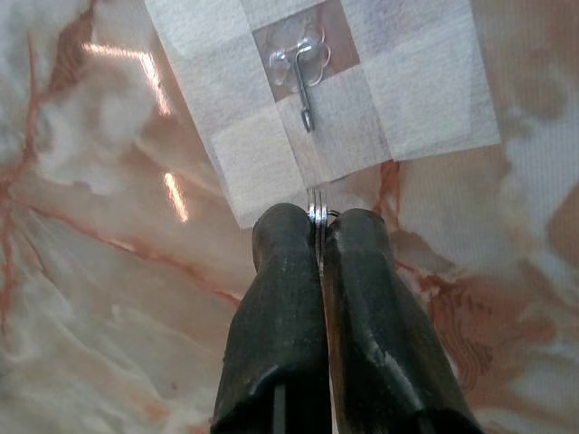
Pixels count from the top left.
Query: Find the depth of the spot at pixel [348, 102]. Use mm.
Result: 133
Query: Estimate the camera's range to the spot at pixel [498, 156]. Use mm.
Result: 128
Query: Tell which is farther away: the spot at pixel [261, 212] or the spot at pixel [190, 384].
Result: spot at pixel [190, 384]
